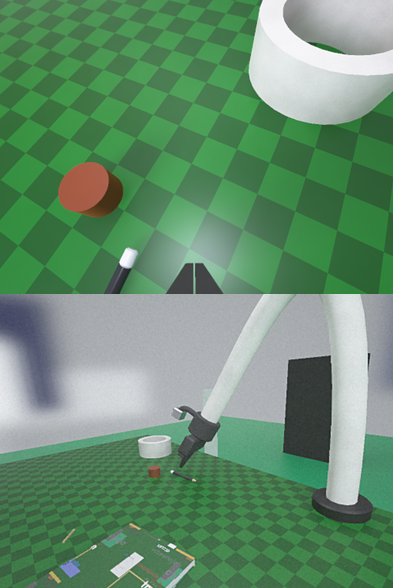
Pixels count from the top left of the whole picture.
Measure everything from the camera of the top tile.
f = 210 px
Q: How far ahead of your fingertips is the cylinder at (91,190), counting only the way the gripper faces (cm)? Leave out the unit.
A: 0.9
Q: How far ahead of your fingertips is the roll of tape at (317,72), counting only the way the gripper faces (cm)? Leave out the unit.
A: 1.0
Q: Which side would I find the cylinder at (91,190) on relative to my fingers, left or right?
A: left
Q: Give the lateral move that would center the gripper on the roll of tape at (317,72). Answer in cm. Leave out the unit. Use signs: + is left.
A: -7.0
